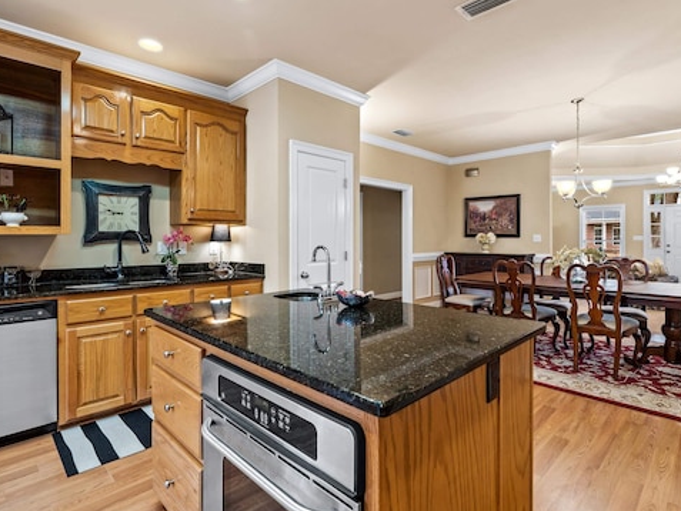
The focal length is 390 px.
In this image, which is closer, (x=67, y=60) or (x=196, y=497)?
(x=196, y=497)

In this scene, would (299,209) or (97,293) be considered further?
(299,209)

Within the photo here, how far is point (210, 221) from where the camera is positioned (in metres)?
3.43

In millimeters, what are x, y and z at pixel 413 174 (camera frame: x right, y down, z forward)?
(1175, -1313, 6198)

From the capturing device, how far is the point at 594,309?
3.34 metres

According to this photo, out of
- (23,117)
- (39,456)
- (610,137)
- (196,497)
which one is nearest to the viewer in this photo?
(196,497)

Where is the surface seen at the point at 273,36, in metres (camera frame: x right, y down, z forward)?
(-0.49, -1.60, 2.76)

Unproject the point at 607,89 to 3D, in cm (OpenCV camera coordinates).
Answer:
(262, -164, 370)

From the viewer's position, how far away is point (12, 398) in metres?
2.39

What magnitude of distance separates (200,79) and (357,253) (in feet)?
7.30

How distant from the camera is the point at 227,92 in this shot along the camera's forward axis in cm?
371

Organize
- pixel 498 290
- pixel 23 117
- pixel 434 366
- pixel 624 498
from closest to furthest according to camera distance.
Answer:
1. pixel 434 366
2. pixel 624 498
3. pixel 23 117
4. pixel 498 290

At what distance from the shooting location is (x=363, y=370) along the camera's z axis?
99 centimetres

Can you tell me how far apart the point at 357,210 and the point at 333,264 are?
67cm

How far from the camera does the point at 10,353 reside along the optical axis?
2352 millimetres

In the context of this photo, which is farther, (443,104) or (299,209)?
(443,104)

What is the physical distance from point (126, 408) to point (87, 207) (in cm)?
158

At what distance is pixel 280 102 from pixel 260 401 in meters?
2.76

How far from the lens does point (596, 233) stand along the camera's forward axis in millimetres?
9764

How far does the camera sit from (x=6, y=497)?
197 cm

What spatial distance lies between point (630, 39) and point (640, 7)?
452 millimetres

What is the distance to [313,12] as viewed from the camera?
246 cm

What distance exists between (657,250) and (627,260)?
429 centimetres
